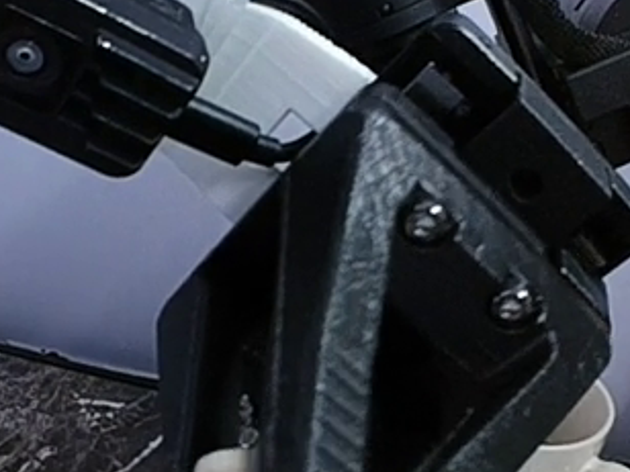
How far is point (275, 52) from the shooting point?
12.5 cm

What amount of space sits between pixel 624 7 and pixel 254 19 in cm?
11.4

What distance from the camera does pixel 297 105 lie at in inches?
5.01

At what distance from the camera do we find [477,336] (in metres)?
0.109

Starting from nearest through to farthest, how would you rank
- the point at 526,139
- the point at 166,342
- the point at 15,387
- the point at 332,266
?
the point at 332,266 < the point at 526,139 < the point at 166,342 < the point at 15,387

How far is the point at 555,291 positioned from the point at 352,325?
4.3 cm

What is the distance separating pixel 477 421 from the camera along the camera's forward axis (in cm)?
9.7

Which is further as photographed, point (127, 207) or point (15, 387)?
point (127, 207)

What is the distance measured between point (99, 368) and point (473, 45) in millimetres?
553

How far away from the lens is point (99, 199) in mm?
598

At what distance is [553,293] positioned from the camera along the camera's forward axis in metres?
0.112

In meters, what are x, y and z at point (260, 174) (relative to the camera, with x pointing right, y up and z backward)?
(-0.010, 0.012, -0.135)

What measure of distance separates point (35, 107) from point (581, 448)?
0.288 metres

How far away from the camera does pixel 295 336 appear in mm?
90

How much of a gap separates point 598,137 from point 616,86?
0.049 feet

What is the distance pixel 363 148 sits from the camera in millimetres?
104

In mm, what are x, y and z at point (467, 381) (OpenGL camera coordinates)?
(24, -23, -108)

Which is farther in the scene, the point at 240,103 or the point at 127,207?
the point at 127,207

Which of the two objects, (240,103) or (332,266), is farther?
(240,103)

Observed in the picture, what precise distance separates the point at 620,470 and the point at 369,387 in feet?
0.906

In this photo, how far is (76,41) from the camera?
0.109m

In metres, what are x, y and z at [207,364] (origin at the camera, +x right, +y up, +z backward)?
(-0.020, -0.024, -0.129)

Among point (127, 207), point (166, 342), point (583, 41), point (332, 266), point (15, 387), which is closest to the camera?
point (332, 266)
